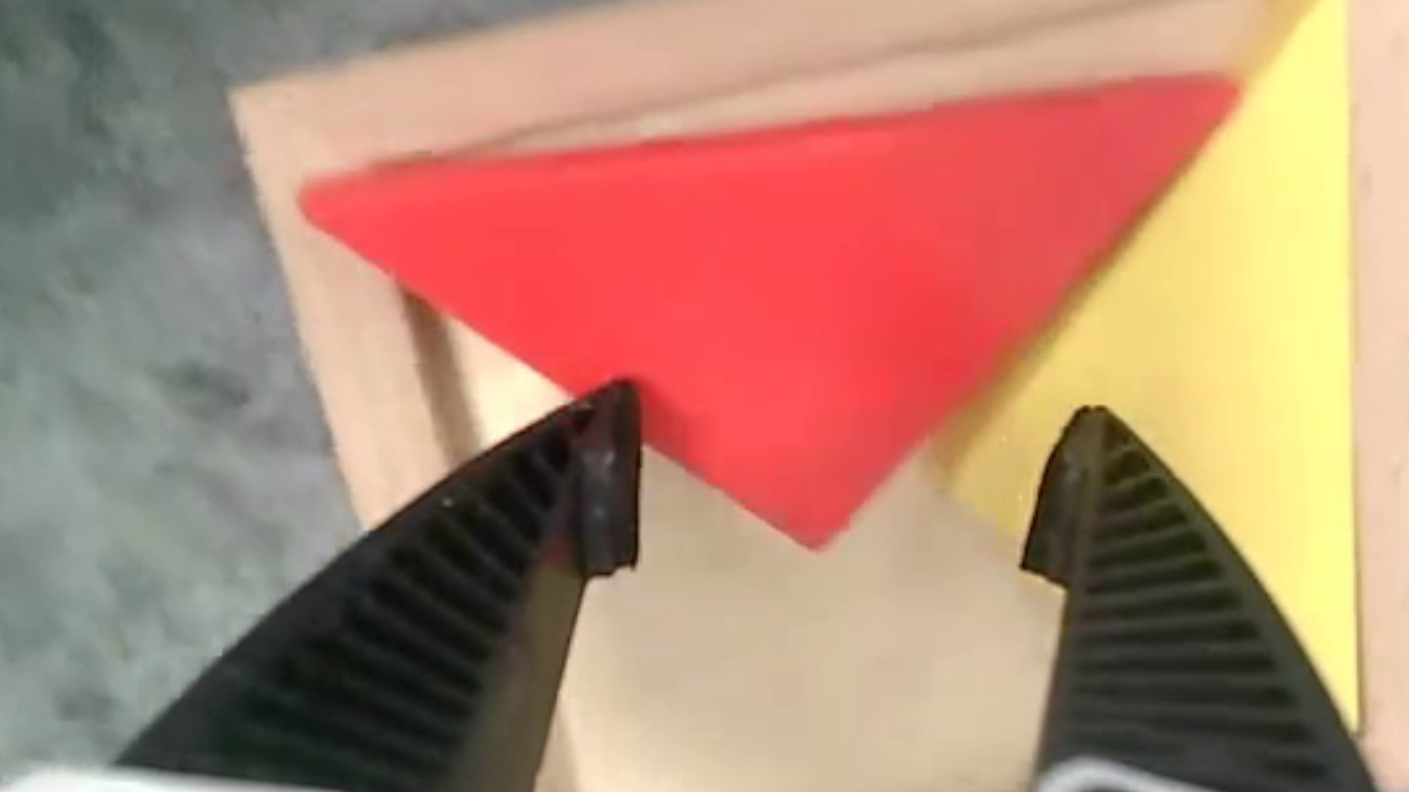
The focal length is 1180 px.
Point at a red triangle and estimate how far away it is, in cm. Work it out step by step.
Location: (806, 291)
Edges: (767, 132), (812, 543)
Apparent span = √((812 - 767)² + (543 - 132)²) = 413 px
Physical span ≈ 4.8 cm
Distance from the camera = focal length × physical span / apparent span = 1180 × 4.8 / 413 = 13.7 cm
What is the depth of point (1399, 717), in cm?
15.5
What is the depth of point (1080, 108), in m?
0.127
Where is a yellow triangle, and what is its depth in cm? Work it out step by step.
Location: (1209, 335)
Edges: (1022, 361), (1351, 355)
Apparent span = √((1351 - 1022)² + (361 - 355)²) = 329 px
Physical span ≈ 4.0 cm
Distance from the camera = focal length × physical span / apparent span = 1180 × 4.0 / 329 = 14.3 cm
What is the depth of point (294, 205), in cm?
12.0
